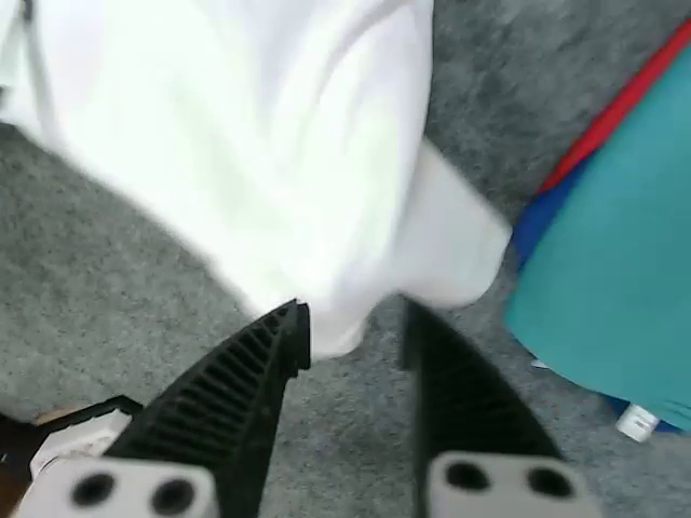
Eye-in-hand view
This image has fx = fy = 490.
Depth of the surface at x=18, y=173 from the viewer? Depth: 214 millimeters.
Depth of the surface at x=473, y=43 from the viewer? Depth: 182 millimeters.
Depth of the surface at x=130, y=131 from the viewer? Depth: 200 millimeters.
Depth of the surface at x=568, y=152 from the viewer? Depth: 197 millimeters.
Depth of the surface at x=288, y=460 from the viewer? Depth: 283 millimeters.
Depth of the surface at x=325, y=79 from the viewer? Depth: 176 millimeters.
